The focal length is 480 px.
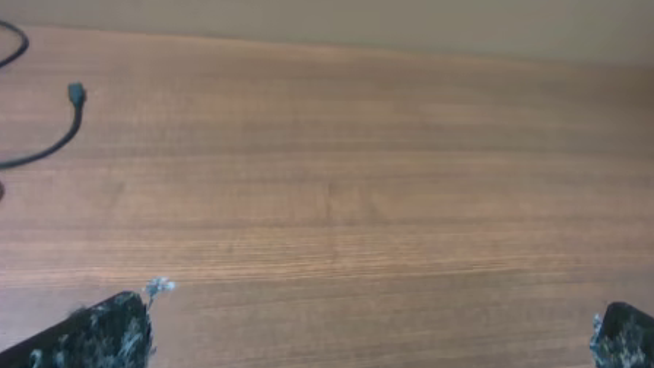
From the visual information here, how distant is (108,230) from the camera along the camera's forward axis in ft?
1.18

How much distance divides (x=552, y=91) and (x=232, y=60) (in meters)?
0.41

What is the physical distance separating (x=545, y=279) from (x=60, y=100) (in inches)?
18.28

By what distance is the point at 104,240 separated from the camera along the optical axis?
1.155 ft

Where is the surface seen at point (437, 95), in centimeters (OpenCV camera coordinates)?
(13.4, -10.7, 55.7)

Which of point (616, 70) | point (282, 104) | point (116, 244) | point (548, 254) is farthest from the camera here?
point (616, 70)

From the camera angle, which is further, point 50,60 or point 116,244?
point 50,60

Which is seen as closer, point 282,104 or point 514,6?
point 282,104

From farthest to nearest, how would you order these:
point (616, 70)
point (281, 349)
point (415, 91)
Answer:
1. point (616, 70)
2. point (415, 91)
3. point (281, 349)

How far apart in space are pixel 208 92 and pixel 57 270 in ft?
0.79

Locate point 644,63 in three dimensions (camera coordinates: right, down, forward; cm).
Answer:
(50.9, -19.2, 69.4)

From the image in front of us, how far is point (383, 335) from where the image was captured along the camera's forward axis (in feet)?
1.02

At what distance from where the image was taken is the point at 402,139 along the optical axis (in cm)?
48.0

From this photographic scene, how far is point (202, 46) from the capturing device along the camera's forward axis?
588 mm

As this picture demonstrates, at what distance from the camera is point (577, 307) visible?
1.106 feet

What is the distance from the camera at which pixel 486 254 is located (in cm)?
36.9

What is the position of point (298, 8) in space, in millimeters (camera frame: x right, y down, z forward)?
(-35, -224, 598)

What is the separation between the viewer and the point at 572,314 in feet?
1.09

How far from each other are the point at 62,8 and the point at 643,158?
2.280 ft

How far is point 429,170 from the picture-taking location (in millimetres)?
446

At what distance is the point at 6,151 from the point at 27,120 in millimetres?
44

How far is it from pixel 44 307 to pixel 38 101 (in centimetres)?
24.3

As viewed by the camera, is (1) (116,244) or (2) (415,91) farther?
(2) (415,91)
